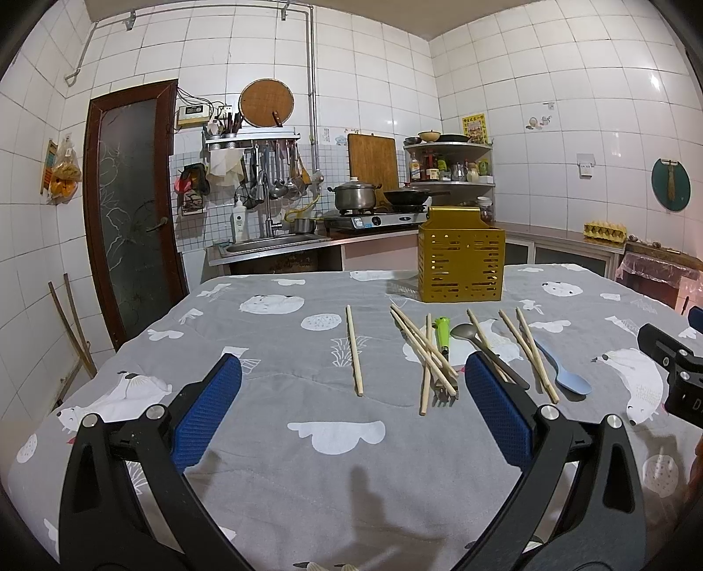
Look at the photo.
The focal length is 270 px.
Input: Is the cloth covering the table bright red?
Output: No, the cloth covering the table is grey with white patterns.
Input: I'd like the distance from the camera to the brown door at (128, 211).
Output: 1193 millimetres
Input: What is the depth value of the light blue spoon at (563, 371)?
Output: 222 millimetres
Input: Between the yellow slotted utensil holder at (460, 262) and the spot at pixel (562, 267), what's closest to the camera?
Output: the yellow slotted utensil holder at (460, 262)
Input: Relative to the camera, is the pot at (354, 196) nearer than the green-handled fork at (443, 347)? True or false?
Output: false
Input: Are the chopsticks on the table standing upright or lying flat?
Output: The chopsticks are lying down on the table.
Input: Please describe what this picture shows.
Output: The picture shows a white-tiled kitchen in which two black gripper fingers with blue pads extend over a cloth-covered table holding chopsticks, other utensils and a perforated yellow container.
